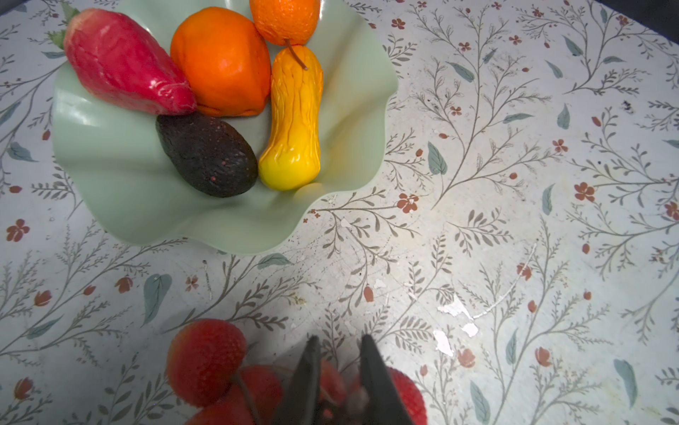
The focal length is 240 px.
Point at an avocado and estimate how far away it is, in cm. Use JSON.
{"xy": [208, 154], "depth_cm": 15.6}
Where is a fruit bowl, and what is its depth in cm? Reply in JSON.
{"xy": [220, 236], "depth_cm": 13.4}
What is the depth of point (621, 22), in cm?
28.9
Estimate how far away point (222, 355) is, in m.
0.125
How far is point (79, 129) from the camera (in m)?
0.154
